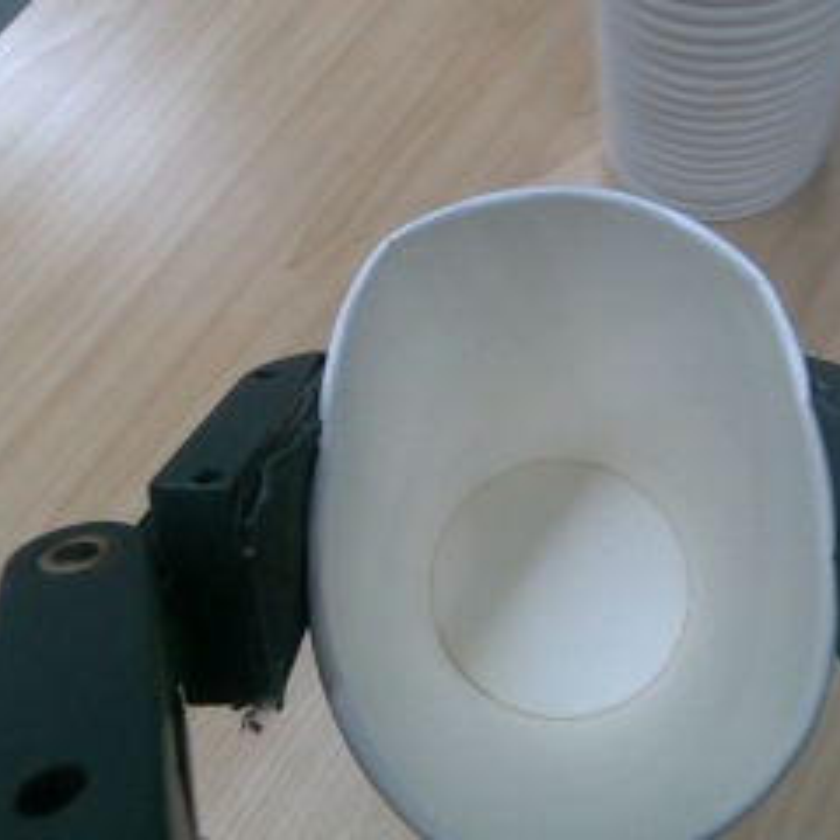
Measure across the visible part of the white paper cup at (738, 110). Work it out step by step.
True size ~ 6.6 cm
Edges: (603, 110), (838, 110)
Apparent size = 838 - 603 = 235 px
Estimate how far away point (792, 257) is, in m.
0.234
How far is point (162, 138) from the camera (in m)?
0.301
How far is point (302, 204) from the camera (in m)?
0.277
